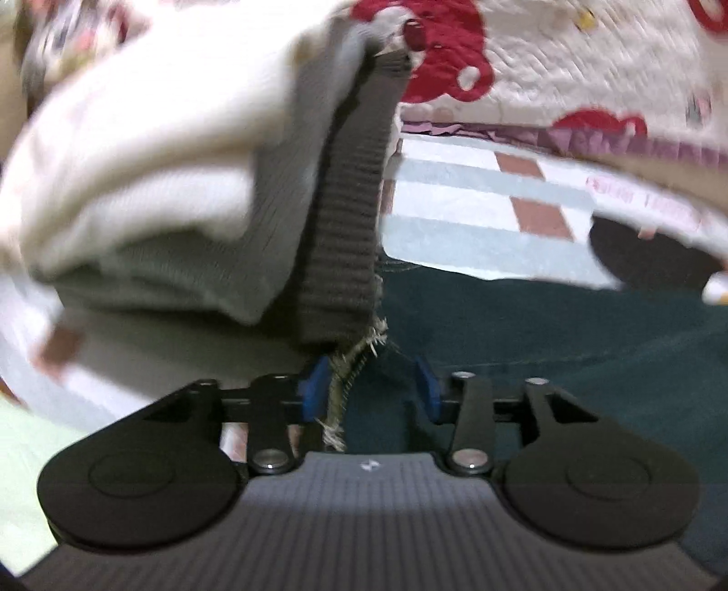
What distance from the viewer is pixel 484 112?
0.458m

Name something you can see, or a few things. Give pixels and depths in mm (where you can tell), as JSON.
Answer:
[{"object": "dark ribbed band", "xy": [346, 228]}, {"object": "bunched cream garment", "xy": [135, 182], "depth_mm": 92}]

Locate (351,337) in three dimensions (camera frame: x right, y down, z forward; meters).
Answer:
(-0.008, 0.027, 0.160)

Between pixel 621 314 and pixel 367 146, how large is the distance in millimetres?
259

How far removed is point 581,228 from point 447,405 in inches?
13.34

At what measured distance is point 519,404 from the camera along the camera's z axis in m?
0.089

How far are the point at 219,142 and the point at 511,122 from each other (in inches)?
19.82

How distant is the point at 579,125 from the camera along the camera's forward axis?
432 millimetres

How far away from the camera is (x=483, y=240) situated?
1.018 feet

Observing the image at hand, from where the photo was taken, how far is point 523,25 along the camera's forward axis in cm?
34.8

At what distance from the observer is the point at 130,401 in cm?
18.6

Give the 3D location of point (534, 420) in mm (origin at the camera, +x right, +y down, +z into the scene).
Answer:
(42, 36, 74)

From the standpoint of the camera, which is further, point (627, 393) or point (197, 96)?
point (627, 393)

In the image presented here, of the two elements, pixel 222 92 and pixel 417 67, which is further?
pixel 417 67

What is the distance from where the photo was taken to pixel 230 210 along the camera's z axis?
0.095 metres

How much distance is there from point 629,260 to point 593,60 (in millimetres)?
322

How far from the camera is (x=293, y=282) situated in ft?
0.498

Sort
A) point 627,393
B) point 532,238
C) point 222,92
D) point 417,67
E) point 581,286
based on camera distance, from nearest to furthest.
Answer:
1. point 222,92
2. point 627,393
3. point 581,286
4. point 532,238
5. point 417,67
